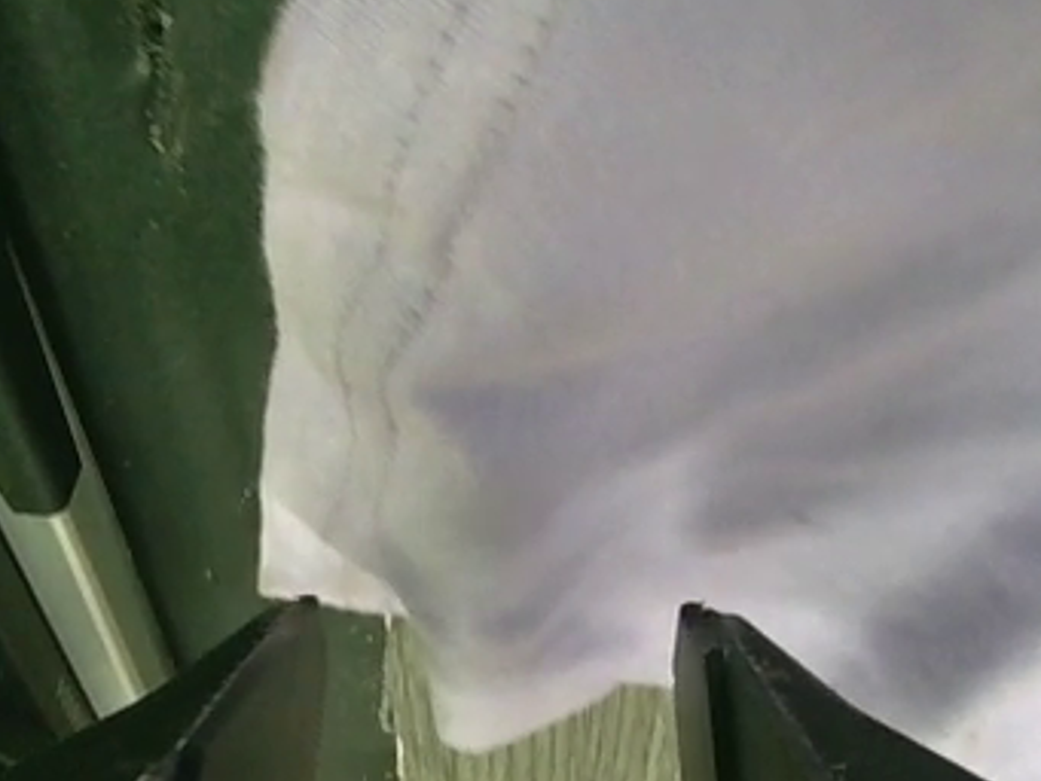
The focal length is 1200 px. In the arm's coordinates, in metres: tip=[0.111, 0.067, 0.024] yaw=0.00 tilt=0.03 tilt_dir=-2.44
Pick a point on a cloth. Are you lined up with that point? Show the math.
Cloth: at (889, 212)
Spot straight below the gripper: (505, 551)
Error right in the picture ≈ 0.038 m
Error up in the picture ≈ 0.054 m
Picture right, in the arm's axes = (cos(yaw), sin(yaw)) = (cos(0.00), sin(0.00)) = (1.000, 0.000)
Picture up, in the arm's axes = (-sin(yaw), cos(yaw)) = (0.000, 1.000)
Move = error right × picture right + error up × picture up = 0.038 × (1.000, 0.000) + 0.054 × (0.000, 1.000) = (0.038, 0.054) m
Goal = tip + move = (0.111, 0.067) + (0.038, 0.054) = (0.149, 0.121) m
Length of the move = √(0.038² + 0.054²) = 0.066 m
Lined up (within 0.02 m)? 0.066 ≥ 0.02, so no
